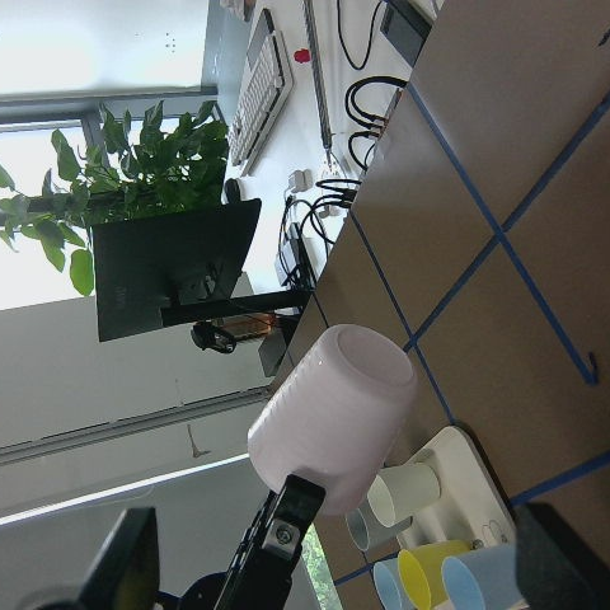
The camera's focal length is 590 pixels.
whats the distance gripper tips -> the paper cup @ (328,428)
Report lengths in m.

0.145m

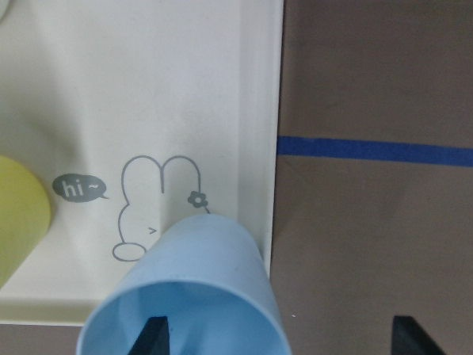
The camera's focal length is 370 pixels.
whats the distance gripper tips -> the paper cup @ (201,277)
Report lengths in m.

0.053m

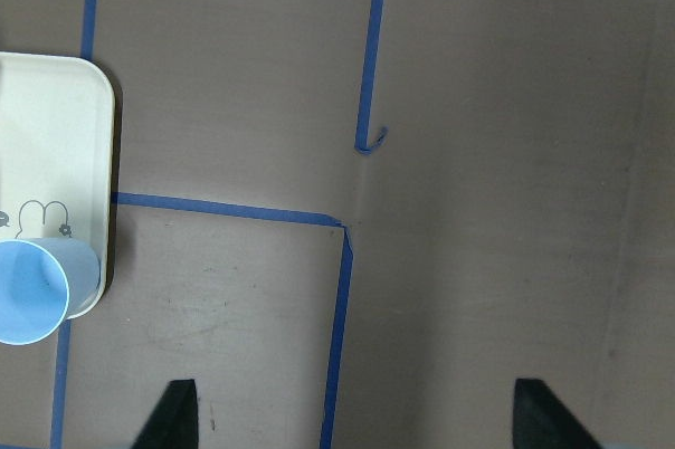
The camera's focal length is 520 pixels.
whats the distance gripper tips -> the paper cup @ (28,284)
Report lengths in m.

0.373m

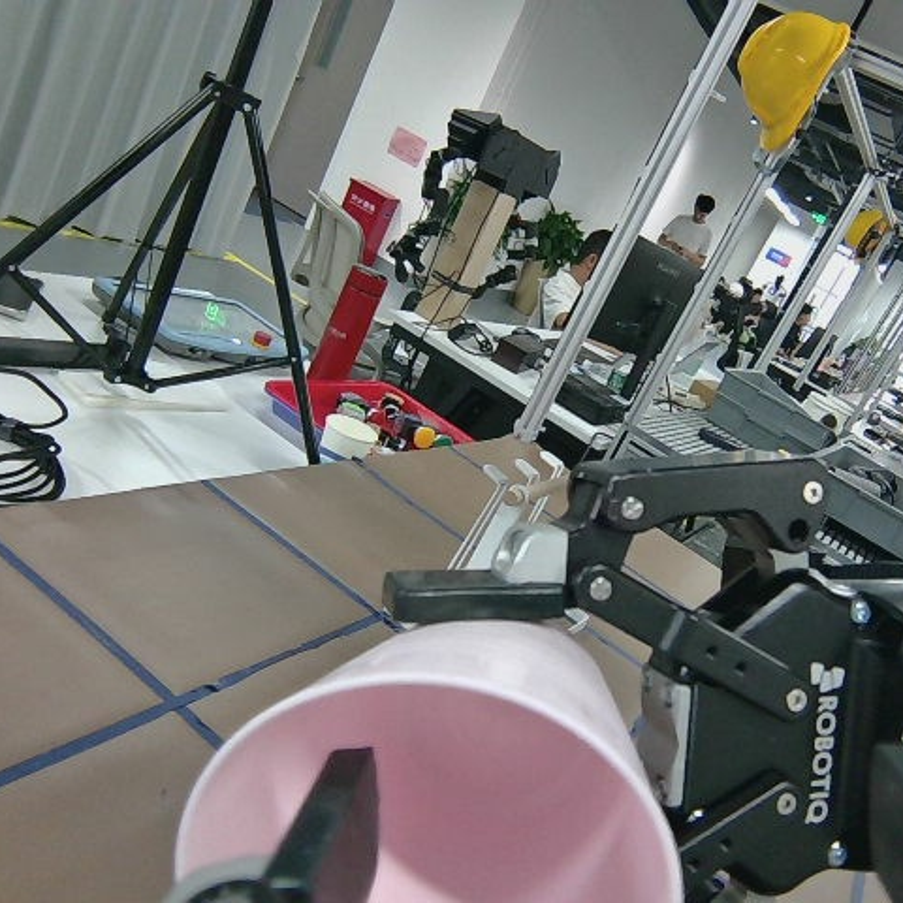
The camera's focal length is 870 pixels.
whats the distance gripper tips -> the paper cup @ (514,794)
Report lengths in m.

0.047m

